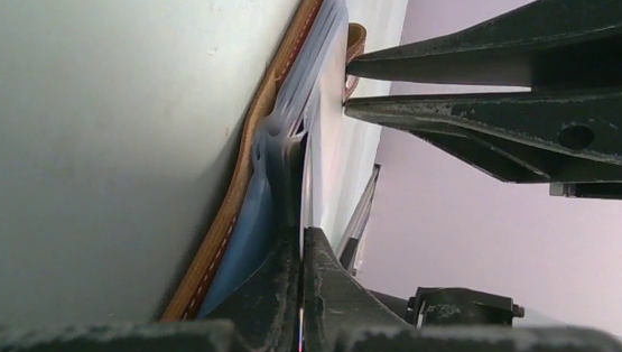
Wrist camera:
(1) Which has the larger depth value, pixel 206,5 or pixel 398,274?
[A] pixel 206,5 [B] pixel 398,274
Solution: B
(2) how far is it pixel 588,240 to pixel 206,5
[A] 511.6 cm [B] 69.8 cm [C] 263.4 cm [D] 135.6 cm
Solution: B
(3) For this image, determine the depth of pixel 219,25.
[A] 19.1 cm [B] 37.6 cm [C] 74.0 cm [D] 9.7 cm
Solution: D
(4) What's the additional depth of pixel 525,98 compared with pixel 140,212?
[A] 6.3 cm [B] 4.5 cm
Solution: A
(5) Camera-to-pixel 588,240 range?
[A] 44.0 cm [B] 65.2 cm
Solution: B
(6) What is the direct line distance between pixel 398,274 and pixel 525,98?
[A] 62.5 cm [B] 7.1 cm [C] 14.6 cm [D] 30.2 cm
Solution: A
(7) Let me know the depth of pixel 387,178.
[A] 34.1 cm [B] 49.0 cm [C] 101.0 cm [D] 70.3 cm
Solution: D
(8) If you stretched a string from pixel 387,178 straight to pixel 219,25, how long would it be?
[A] 62.1 cm [B] 32.2 cm
Solution: A
